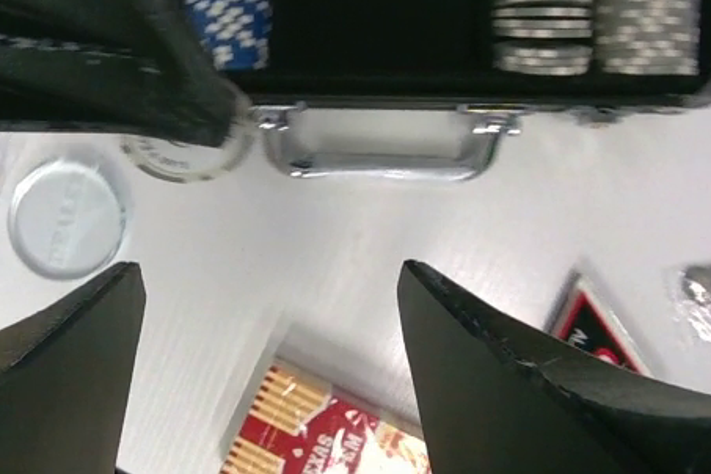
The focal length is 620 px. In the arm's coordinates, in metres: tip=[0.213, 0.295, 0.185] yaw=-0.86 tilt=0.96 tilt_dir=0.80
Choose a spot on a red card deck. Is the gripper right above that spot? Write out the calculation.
Red card deck: at (338, 463)
Spot straight below the gripper: (318, 260)
Error right in the image ≈ 0.009 m
Error up in the image ≈ -0.096 m
Image right, in the arm's axes = (cos(yaw), sin(yaw)) = (cos(-0.86), sin(-0.86)) = (0.652, -0.758)
Image up, in the arm's axes = (-sin(yaw), cos(yaw)) = (0.758, 0.652)
Move = error right × image right + error up × image up = 0.009 × (0.652, -0.758) + (-0.096) × (0.758, 0.652) = (-0.067, -0.069) m
Target = tip + move = (0.213, 0.295) + (-0.067, -0.069) = (0.146, 0.226) m
Distance to move = √((-0.067)² + (-0.069)²) = 0.096 m
Lined up (within 0.02 m)? 0.096 ≥ 0.02, so no
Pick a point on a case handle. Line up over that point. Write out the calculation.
Case handle: at (385, 142)
Spot straight below the gripper: (318, 260)
Error right in the image ≈ 0.035 m
Error up in the image ≈ 0.060 m
Image right, in the arm's axes = (cos(yaw), sin(yaw)) = (cos(-0.86), sin(-0.86)) = (0.652, -0.758)
Image up, in the arm's axes = (-sin(yaw), cos(yaw)) = (0.758, 0.652)
Move = error right × image right + error up × image up = 0.035 × (0.652, -0.758) + 0.060 × (0.758, 0.652) = (0.068, 0.013) m
Target = tip + move = (0.213, 0.295) + (0.068, 0.013) = (0.281, 0.308) m
Distance to move = √(0.068² + 0.013²) = 0.069 m
Lined up to begin with (within 0.02 m)? 0.069 ≥ 0.02, so no
